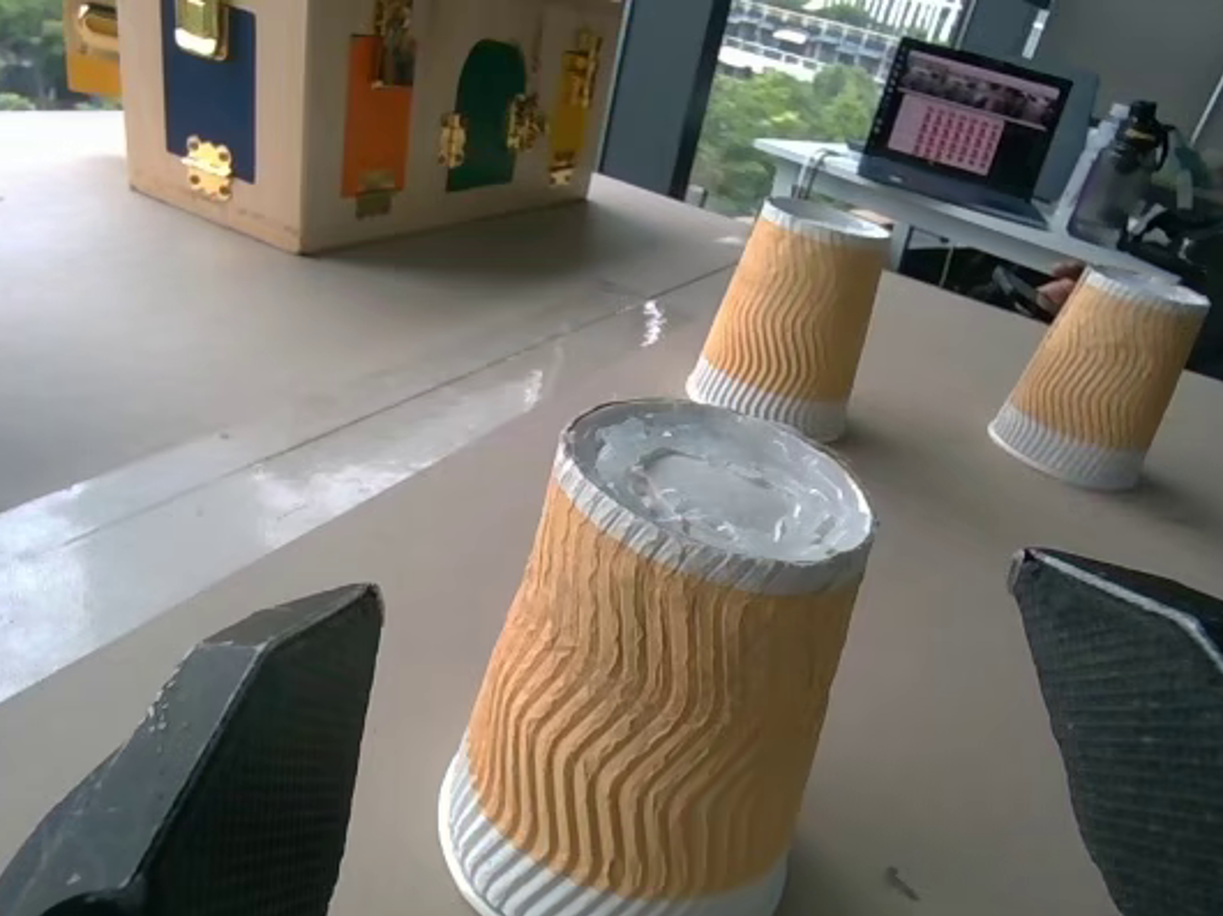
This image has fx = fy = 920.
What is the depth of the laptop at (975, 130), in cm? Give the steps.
Actual size: about 27.5 cm
Edge pixels: (879, 106), (1051, 149)
Size in the image = sqrt((1051 - 879)^2 + (149 - 106)^2) = 177 px
Depth = focal length * actual size / size in the image = 920 * 27.5 / 177 = 142.9 cm
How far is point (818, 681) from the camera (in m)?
0.155
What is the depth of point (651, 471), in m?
0.145
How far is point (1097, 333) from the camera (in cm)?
38.8
